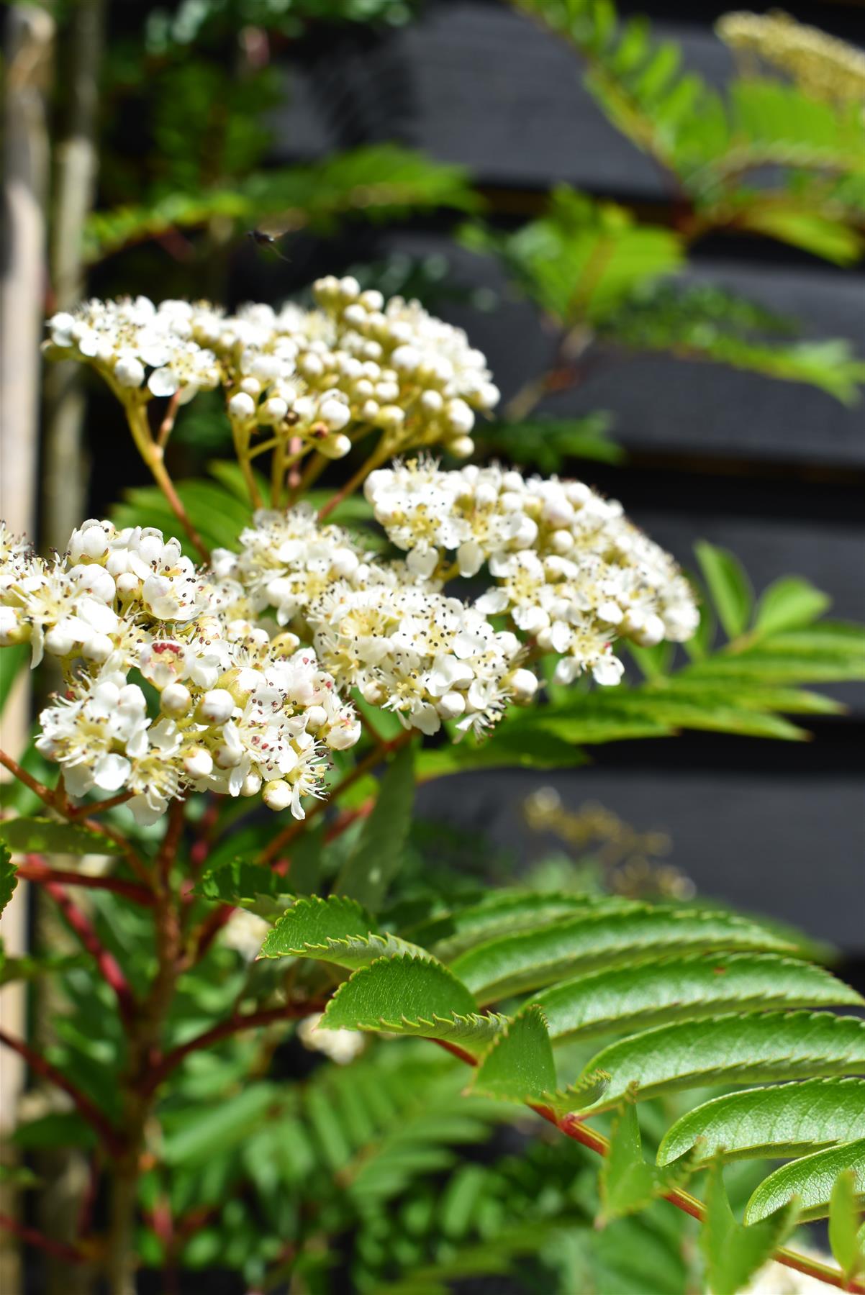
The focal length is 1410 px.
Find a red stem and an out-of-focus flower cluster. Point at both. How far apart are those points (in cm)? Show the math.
Red stem: at (225, 1034), depth ≈ 20.7 cm
Out-of-focus flower cluster: at (296, 365), depth ≈ 21.8 cm
Difference in the image plane ≈ 10.1 cm
Depth difference = 21.8 − 20.7 = 1.1 cm
Distance = √(difference in the image plane² + depth difference²) = √(10.1² + 1.1²) = 10.2 cm
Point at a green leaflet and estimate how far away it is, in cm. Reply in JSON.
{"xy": [600, 947], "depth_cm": 18.7}
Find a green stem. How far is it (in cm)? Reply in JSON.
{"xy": [161, 470], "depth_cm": 21.0}
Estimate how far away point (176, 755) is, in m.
0.17
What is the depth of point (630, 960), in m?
0.19
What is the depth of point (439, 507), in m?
0.20
